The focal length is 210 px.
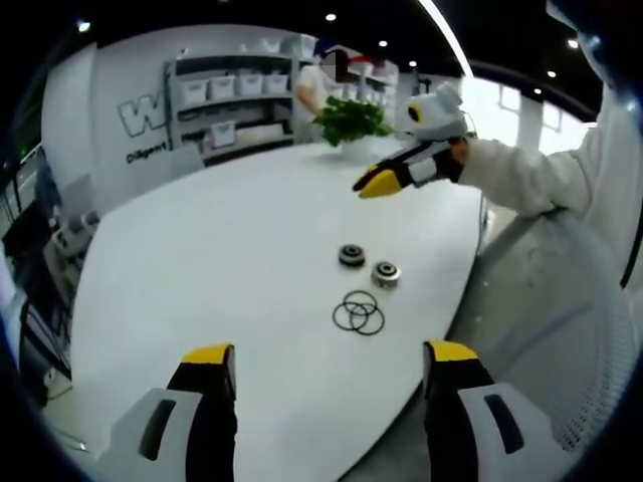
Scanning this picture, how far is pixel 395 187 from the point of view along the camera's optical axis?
0.807 feet

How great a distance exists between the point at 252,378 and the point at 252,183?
2.066 ft

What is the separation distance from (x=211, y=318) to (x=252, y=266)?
0.112 metres

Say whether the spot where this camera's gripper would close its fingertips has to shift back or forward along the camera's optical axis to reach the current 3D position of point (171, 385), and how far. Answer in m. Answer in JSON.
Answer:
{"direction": "back", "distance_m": 0.060}

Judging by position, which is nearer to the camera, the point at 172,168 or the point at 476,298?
the point at 476,298

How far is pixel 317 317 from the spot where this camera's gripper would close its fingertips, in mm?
140

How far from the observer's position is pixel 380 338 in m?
0.225

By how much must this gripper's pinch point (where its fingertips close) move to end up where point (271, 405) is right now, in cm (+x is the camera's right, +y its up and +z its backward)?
(-5.6, -9.5, -4.4)

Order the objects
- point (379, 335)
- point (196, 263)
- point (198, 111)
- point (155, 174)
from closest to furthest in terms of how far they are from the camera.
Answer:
point (379, 335) → point (196, 263) → point (155, 174) → point (198, 111)

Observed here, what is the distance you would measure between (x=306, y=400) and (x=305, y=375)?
2.9 centimetres

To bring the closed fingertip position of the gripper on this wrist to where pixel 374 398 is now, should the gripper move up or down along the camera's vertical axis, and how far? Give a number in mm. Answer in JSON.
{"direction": "down", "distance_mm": 90}

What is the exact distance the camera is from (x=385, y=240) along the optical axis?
389mm

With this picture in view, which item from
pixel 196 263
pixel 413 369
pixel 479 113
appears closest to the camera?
pixel 413 369

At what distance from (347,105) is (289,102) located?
2.386 m

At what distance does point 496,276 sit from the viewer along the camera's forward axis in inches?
10.36

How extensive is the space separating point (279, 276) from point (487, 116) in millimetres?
5543

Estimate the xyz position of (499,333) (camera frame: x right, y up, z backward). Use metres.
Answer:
(0.209, -0.105, -0.177)

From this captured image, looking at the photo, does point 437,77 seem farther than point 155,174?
Yes

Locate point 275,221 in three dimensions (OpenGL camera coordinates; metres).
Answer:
(-0.107, 0.053, -0.448)

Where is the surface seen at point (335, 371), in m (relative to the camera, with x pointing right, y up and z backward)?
(0.010, -0.129, -0.194)

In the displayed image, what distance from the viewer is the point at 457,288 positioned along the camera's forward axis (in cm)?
28.2

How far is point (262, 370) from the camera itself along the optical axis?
19.1cm

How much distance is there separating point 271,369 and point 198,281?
0.193m

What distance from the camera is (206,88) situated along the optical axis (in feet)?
4.727

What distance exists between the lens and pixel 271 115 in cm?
254.4

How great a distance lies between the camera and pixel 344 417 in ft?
0.498
